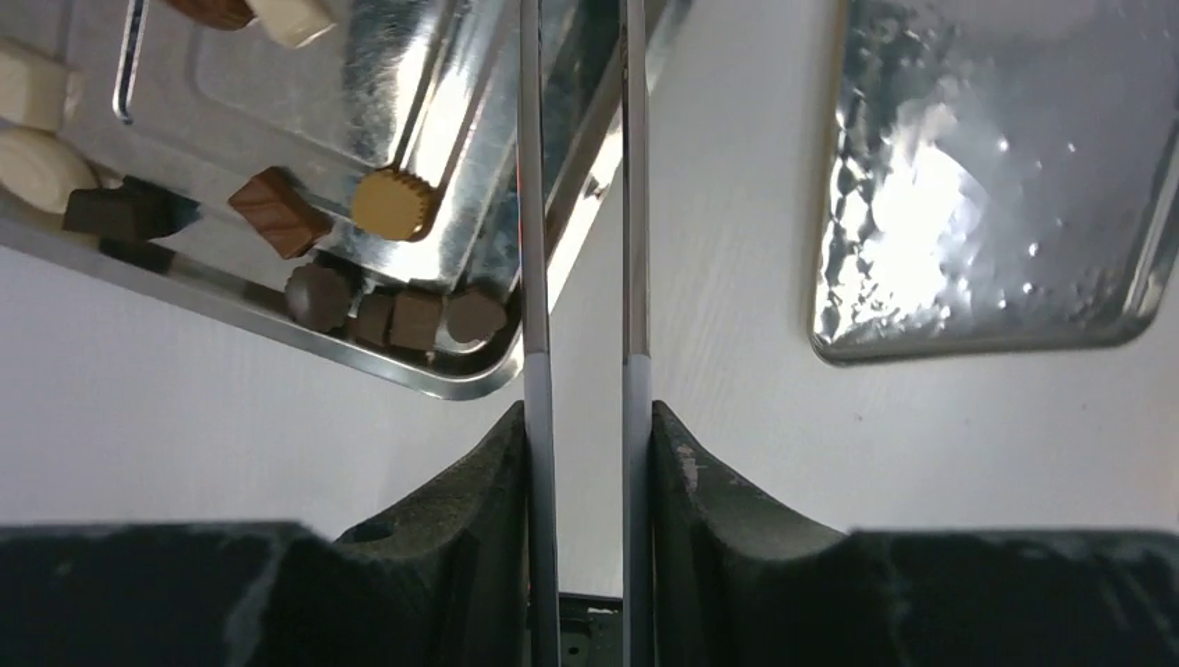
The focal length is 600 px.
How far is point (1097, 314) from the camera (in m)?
0.313
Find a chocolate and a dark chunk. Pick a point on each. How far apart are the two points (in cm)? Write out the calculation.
Chocolate: at (284, 218), depth: about 24.6 cm
Dark chunk: at (419, 306), depth: about 26.5 cm
Gap in the image plane: about 6.1 cm
Depth gap = 26.5 - 24.6 = 1.9 cm
Straight-line distance = sqrt(gap in the image plane^2 + depth gap^2) = sqrt(6.1^2 + 1.9^2) = 6.4 cm
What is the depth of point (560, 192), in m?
0.266
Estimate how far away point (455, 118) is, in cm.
25.3
